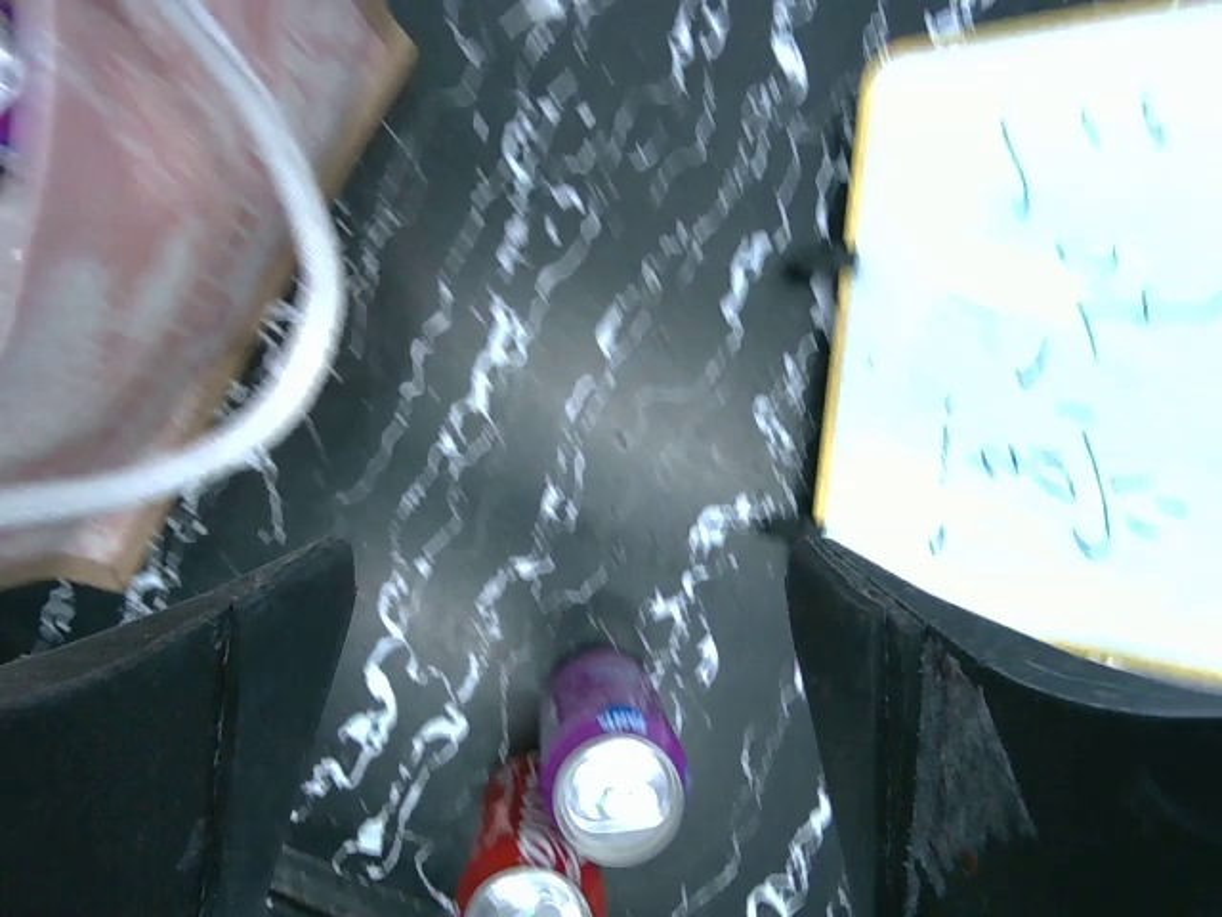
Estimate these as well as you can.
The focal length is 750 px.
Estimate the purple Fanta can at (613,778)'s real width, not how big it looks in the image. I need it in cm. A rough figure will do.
Roughly 6 cm

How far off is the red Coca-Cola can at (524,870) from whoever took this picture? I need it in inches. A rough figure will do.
Roughly 12 in

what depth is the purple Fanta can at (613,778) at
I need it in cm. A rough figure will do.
Roughly 31 cm

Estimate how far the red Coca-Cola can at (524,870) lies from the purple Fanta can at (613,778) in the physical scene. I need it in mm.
Roughly 54 mm

